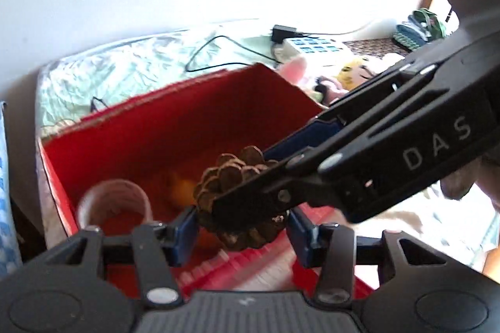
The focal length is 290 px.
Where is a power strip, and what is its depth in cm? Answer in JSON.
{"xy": [319, 50], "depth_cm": 66.1}
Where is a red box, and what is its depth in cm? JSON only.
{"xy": [176, 128], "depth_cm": 35.1}
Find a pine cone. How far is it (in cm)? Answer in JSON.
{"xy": [232, 170], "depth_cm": 12.0}
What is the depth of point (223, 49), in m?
0.654
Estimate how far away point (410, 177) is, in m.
0.068
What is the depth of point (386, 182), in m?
0.071
